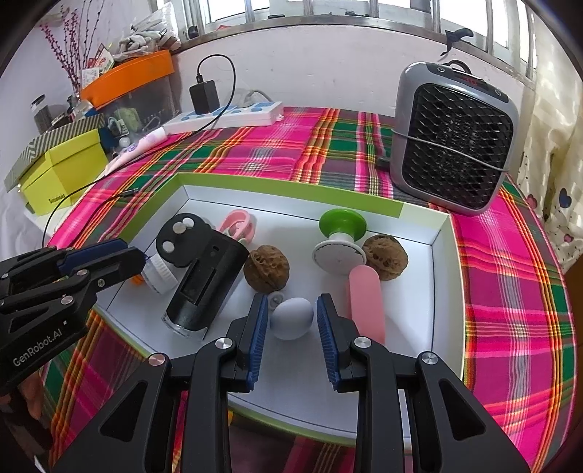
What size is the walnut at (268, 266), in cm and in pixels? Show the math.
Physical size: about 2.9 cm
Edges: (256, 291), (277, 249)
Size in the image = sqrt((277 - 256)^2 + (291 - 249)^2) = 47 px
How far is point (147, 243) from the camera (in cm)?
17.5
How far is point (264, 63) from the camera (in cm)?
39.2
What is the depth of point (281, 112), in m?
0.37
